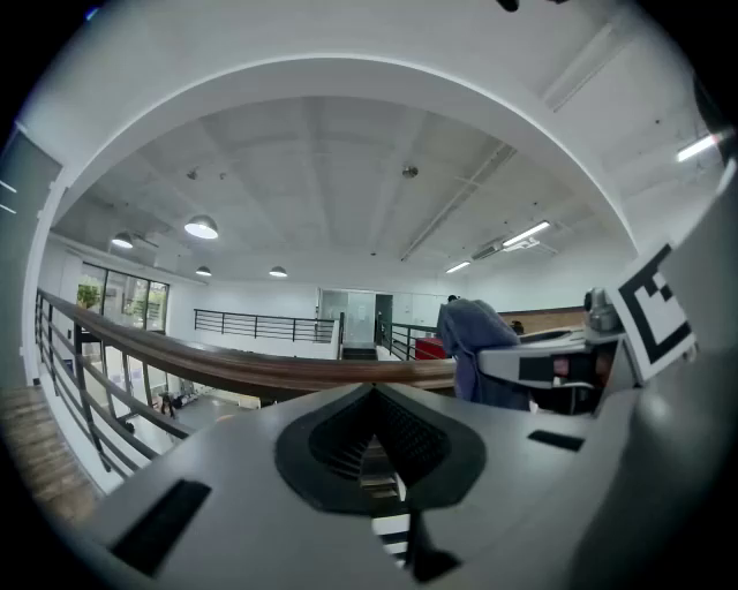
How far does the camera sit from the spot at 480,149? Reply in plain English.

The distance between the lens and the spot at 480,149 is 1.87m.

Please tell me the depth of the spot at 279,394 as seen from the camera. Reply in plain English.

The depth of the spot at 279,394 is 0.28m.

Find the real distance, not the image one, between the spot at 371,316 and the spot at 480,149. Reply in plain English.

Going straight from the spot at 371,316 to the spot at 480,149 covers 7.13m.

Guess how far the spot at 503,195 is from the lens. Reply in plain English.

The spot at 503,195 appears at a camera distance of 2.58m.

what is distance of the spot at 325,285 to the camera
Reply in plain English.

From the look of it, the spot at 325,285 is 6.18m from the camera.

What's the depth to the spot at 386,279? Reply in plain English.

Relative to the camera, the spot at 386,279 sits at a depth of 6.50m.

